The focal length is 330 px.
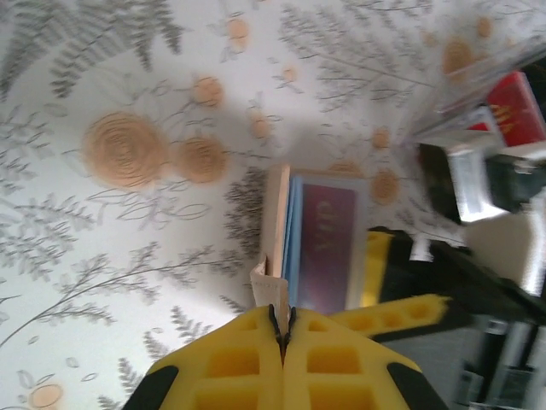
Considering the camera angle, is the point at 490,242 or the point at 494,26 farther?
the point at 494,26

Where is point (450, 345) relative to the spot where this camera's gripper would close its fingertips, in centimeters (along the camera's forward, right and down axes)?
(2.6, 6.2, 1.6)

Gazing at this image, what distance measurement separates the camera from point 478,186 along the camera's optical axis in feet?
0.476

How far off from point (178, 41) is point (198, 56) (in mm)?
13

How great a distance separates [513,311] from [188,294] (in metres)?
0.159

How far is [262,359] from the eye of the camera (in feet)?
0.220

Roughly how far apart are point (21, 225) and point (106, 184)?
0.041 metres

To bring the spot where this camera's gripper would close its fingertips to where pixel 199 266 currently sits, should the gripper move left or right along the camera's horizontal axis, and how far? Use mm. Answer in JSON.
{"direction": "left", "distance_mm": 47}

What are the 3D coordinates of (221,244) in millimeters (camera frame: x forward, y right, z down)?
(204, -33, 24)

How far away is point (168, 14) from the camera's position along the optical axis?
7.17 inches

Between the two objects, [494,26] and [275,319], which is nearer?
[275,319]

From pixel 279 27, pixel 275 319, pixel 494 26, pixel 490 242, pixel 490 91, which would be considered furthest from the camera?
pixel 494 26

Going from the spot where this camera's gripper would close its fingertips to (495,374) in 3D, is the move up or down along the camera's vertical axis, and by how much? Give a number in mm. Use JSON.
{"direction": "down", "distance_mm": 31}

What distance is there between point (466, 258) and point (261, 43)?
0.172 meters

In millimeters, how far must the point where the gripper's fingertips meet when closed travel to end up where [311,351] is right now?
24

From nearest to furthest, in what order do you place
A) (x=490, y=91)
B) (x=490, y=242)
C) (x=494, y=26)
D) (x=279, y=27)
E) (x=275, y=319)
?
(x=275, y=319) → (x=490, y=242) → (x=279, y=27) → (x=490, y=91) → (x=494, y=26)

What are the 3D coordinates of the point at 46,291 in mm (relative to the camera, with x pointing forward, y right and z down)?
(162, -113, 42)

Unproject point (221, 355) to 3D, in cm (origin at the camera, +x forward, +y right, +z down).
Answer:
(7.1, -1.2, 3.2)

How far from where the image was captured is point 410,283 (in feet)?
0.678

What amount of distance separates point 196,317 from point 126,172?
0.093m

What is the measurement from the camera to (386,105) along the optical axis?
0.262 m

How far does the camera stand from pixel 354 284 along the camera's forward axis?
0.620ft

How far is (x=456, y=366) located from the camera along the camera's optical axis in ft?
0.400

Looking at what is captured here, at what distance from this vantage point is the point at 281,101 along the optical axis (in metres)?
0.218

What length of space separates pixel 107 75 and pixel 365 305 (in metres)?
0.195

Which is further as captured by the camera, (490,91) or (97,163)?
(490,91)

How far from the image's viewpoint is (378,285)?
0.674ft
